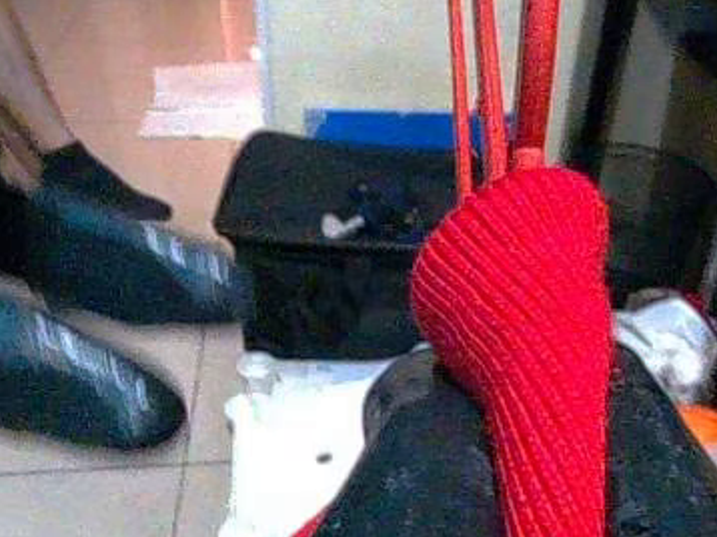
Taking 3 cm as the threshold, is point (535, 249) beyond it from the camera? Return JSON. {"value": true}
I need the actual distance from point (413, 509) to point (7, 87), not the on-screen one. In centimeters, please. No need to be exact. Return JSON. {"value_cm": 149}
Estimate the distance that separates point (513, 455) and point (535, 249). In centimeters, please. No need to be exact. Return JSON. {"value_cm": 2}
